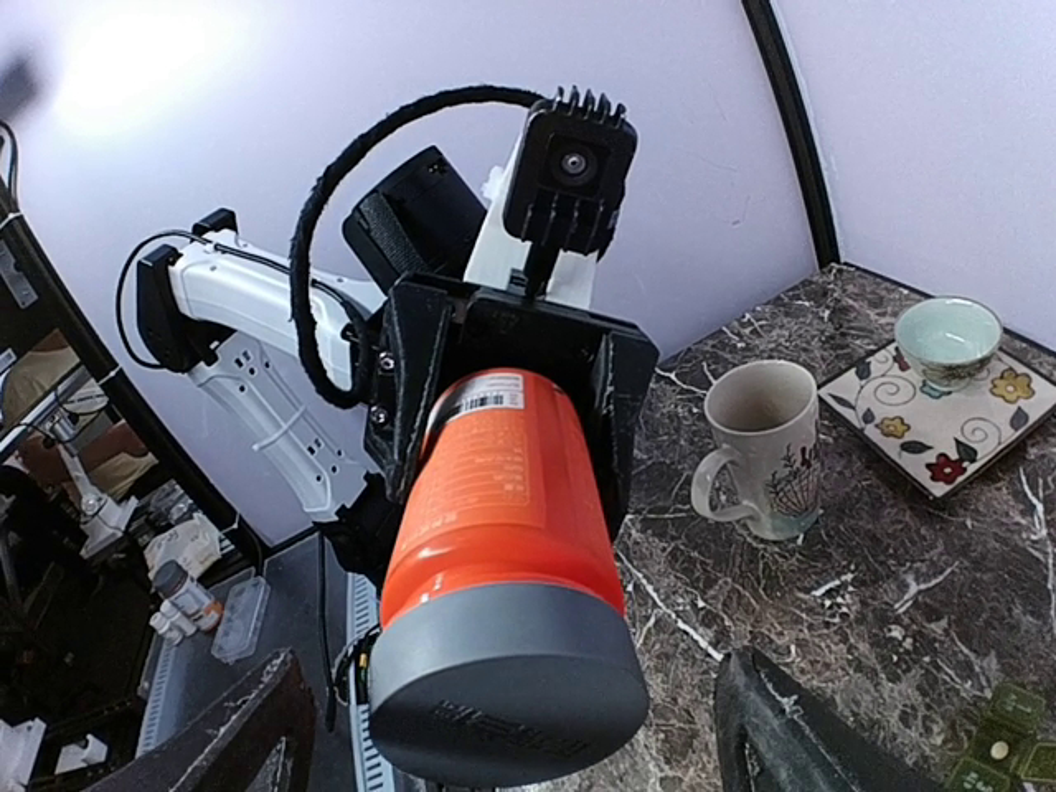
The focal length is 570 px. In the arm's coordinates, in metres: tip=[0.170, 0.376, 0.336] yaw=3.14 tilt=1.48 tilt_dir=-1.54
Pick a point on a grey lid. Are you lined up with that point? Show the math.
Grey lid: at (507, 685)
Spot straight below the gripper: (514, 684)
Gap right in the picture ≈ 0.003 m
Gap up in the picture ≈ -0.006 m
Picture right, in the arm's axes = (cos(yaw), sin(yaw)) = (cos(3.14), sin(3.14)) = (-1.000, 0.002)
Picture up, in the arm's axes = (-sin(yaw), cos(yaw)) = (-0.002, -1.000)
Move = gap right × picture right + gap up × picture up = 0.003 × (-1.000, 0.002) + (-0.006) × (-0.002, -1.000) = (-0.003, 0.006) m
Goal = tip + move = (0.170, 0.376) + (-0.003, 0.006) = (0.167, 0.382) m
Length of the move = √((-0.003)² + 0.006²) = 0.007 m
Lined up (within 0.02 m)? 0.007 < 0.02, so yes
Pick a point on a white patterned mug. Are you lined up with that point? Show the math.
White patterned mug: at (761, 408)
Spot straight below the gripper: (514, 684)
Gap right in the picture ≈ 0.133 m
Gap up in the picture ≈ 0.324 m
Picture right, in the arm's axes = (cos(yaw), sin(yaw)) = (cos(3.14), sin(3.14)) = (-1.000, 0.002)
Picture up, in the arm's axes = (-sin(yaw), cos(yaw)) = (-0.002, -1.000)
Move = gap right × picture right + gap up × picture up = 0.133 × (-1.000, 0.002) + 0.324 × (-0.002, -1.000) = (-0.134, -0.324) m
Goal = tip + move = (0.170, 0.376) + (-0.134, -0.324) = (0.036, 0.052) m
Length of the move = √((-0.134)² + (-0.324)²) = 0.351 m
Lined up (within 0.02 m)? 0.351 ≥ 0.02, so no
